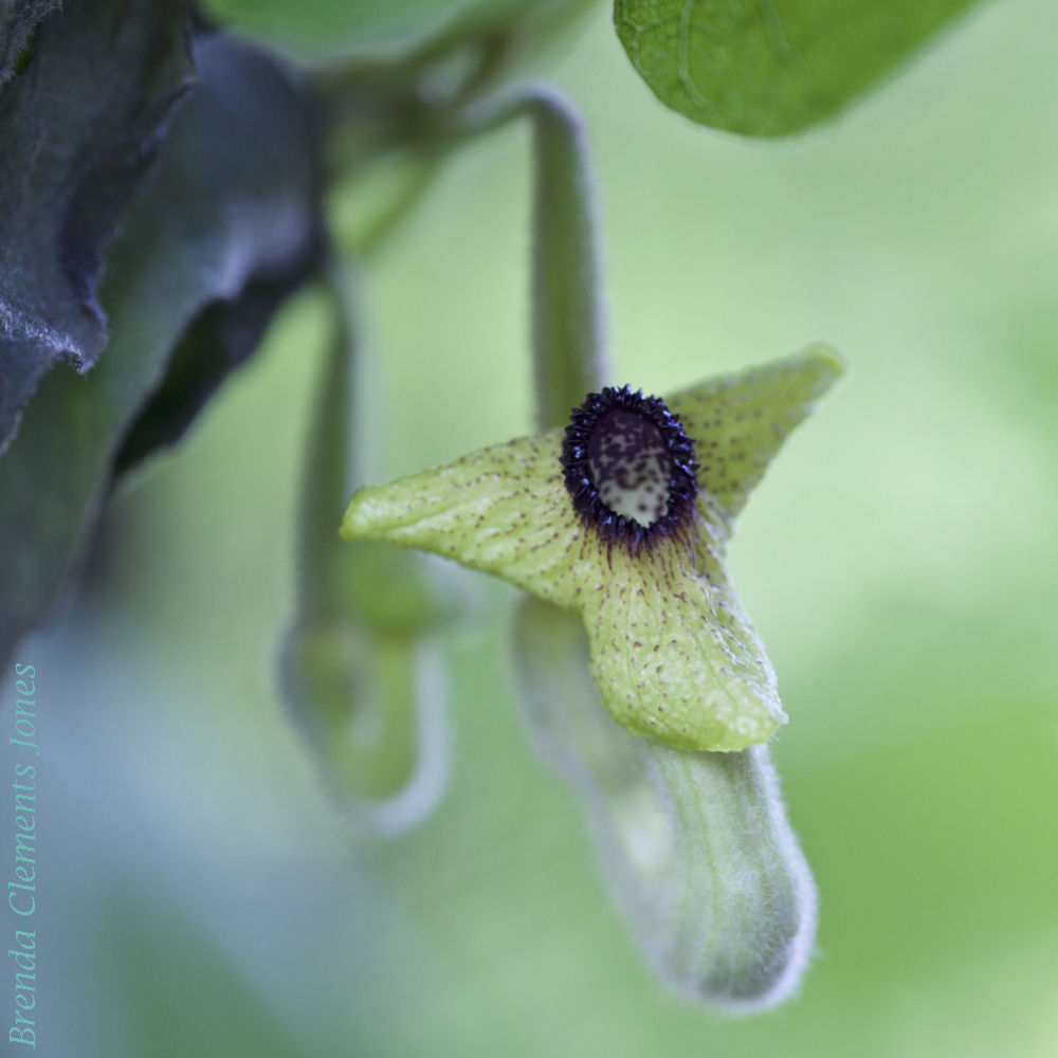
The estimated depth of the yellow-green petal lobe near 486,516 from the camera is 0.085 m.
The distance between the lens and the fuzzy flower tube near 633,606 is 0.084 m.
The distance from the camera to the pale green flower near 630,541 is 0.086 m.
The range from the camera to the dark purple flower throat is 0.087 m.
